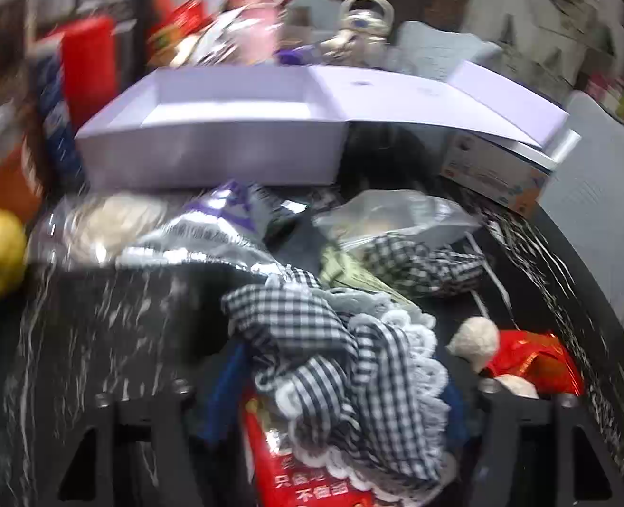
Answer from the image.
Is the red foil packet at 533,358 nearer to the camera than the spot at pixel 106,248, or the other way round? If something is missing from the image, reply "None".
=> The red foil packet at 533,358 is in front.
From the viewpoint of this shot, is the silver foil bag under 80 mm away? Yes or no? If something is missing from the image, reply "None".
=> no
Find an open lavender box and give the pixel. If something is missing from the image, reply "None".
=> 210,139
